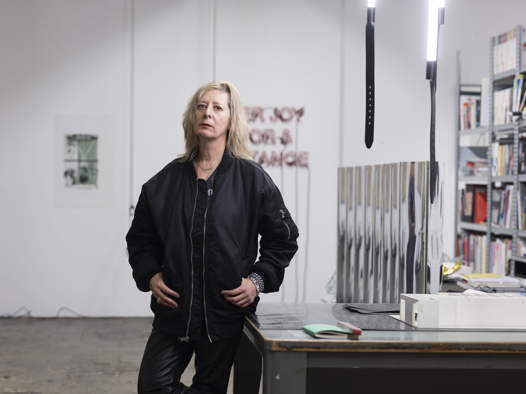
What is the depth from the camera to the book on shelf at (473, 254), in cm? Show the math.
Edges: (472, 232), (472, 271)
Actual span across the view ≈ 32.4 cm
Apparent span = 271 - 232 = 39 px
Focal length ≈ 720 px
Depth = focal length * actual span / apparent span = 720 * 32.4 / 39 = 598.2 cm
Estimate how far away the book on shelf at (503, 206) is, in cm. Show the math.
Edges: (508, 185), (506, 228)
Actual span across the view ≈ 32.3 cm
Apparent span = sqrt((508 - 506)^2 + (228 - 185)^2) = 43 px
Depth = focal length * actual span / apparent span = 720 * 32.3 / 43 = 540.8 cm
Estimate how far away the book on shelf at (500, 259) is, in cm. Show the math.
Edges: (501, 238), (500, 275)
Actual span across the view ≈ 28.3 cm
Apparent span = sqrt((501 - 500)^2 + (275 - 238)^2) = 37 px
Depth = focal length * actual span / apparent span = 720 * 28.3 / 37 = 550.7 cm
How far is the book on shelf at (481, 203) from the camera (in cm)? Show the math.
Edges: (480, 187), (480, 223)
Actual span across the view ≈ 28.5 cm
Apparent span = 223 - 187 = 36 px
Depth = focal length * actual span / apparent span = 720 * 28.5 / 36 = 570.0 cm
